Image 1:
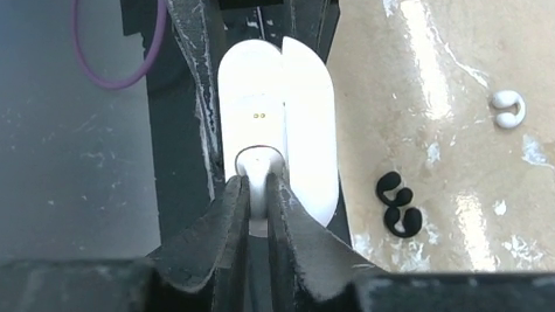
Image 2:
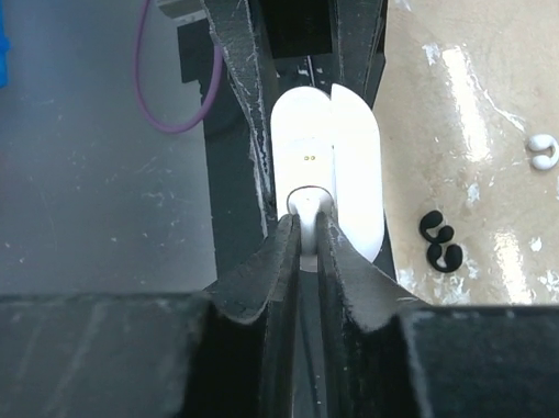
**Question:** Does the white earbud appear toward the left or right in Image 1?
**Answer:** Right

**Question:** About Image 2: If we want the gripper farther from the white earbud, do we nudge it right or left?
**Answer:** Left

